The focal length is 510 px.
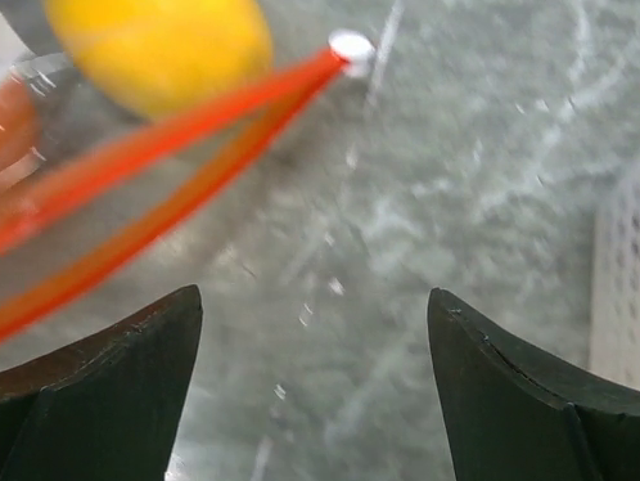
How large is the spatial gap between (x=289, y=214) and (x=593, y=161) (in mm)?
143

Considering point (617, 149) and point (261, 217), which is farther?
point (617, 149)

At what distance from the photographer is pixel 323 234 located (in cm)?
21.3

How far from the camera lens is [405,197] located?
0.720 feet

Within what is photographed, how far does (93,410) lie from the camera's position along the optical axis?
0.278ft

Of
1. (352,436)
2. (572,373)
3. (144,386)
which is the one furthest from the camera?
(352,436)

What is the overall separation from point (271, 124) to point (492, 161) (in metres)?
0.100

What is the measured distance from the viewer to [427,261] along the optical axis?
0.215m

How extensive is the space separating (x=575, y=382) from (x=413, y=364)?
0.130m

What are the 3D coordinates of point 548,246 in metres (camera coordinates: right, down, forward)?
(0.101, 0.003, 0.221)

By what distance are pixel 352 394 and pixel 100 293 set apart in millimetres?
108

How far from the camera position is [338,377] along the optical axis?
0.203m

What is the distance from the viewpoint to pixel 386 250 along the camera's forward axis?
214 mm

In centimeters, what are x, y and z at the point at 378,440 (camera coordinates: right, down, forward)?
(2.3, 7.9, 19.9)

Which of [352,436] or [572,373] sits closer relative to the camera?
[572,373]

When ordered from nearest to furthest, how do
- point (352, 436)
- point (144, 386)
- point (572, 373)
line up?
1. point (572, 373)
2. point (144, 386)
3. point (352, 436)

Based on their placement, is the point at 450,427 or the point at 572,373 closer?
the point at 572,373

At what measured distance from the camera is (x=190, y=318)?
0.141 metres

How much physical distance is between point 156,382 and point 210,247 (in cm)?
9.9

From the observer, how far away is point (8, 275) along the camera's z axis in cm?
19.9

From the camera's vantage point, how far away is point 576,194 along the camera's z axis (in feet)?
0.744

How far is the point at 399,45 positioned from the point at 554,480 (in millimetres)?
208

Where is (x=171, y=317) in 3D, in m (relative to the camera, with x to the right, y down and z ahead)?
(-0.036, 0.019, 0.124)
